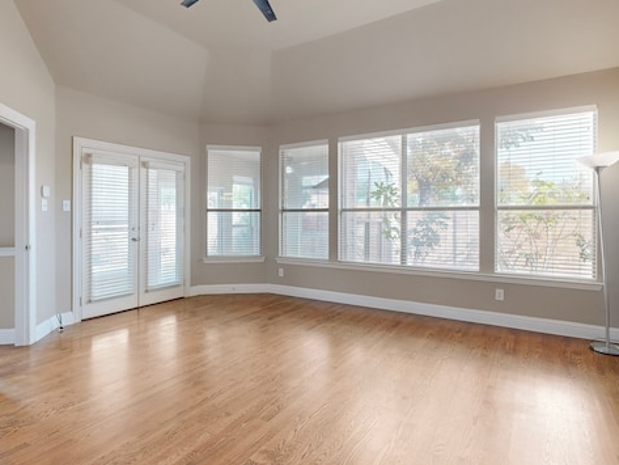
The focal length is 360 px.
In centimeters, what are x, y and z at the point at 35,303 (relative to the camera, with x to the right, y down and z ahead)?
(-286, 73, 392)

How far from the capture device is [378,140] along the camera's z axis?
5.07 meters

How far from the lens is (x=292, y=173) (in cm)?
586

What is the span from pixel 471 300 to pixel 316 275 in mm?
2284

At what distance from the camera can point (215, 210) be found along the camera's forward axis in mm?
5948

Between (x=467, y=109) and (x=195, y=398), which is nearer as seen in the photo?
(x=195, y=398)

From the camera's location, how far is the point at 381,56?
425 cm

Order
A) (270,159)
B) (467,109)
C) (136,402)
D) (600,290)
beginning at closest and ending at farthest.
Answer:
(136,402) → (600,290) → (467,109) → (270,159)

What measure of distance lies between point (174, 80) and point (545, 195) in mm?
4893

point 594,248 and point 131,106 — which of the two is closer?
point 594,248

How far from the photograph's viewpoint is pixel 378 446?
6.82ft

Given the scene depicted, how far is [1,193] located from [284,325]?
326cm

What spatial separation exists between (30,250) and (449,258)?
469 centimetres

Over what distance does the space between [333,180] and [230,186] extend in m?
1.74

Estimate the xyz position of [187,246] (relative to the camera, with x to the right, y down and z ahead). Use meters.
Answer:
(-1.92, 0.22, 5.80)

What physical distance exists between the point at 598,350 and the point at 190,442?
12.0 feet

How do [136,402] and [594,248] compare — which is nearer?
[136,402]

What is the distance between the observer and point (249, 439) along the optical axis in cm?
217

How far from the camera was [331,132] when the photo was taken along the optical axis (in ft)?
17.8

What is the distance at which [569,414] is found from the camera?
93.5 inches

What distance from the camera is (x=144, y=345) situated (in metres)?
3.76

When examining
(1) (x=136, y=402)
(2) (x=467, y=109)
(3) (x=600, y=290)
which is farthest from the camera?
(2) (x=467, y=109)

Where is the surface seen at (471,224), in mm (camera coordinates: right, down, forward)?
(2015, -104, 4386)
